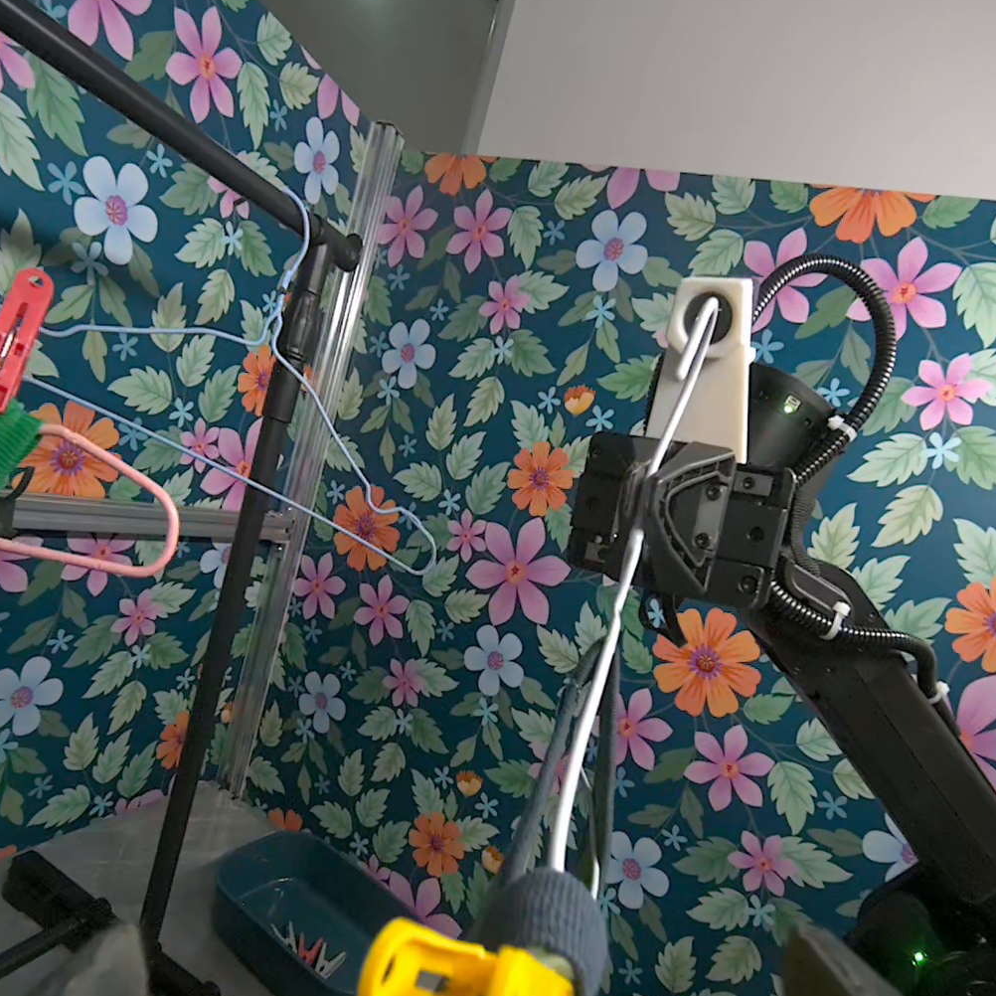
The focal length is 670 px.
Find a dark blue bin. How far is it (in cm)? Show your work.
Position in the image: (294, 915)
Opposite edges: (260, 980), (356, 864)
Size in the image = √((356 − 260)² + (980 − 864)²) = 151 px
Actual size ≈ 17.2 cm
Depth = focal length × actual size / size in the image = 670 × 17.2 / 151 = 76.3 cm
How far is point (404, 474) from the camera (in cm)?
96.1
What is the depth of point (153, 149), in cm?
67.7
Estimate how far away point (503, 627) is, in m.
0.902
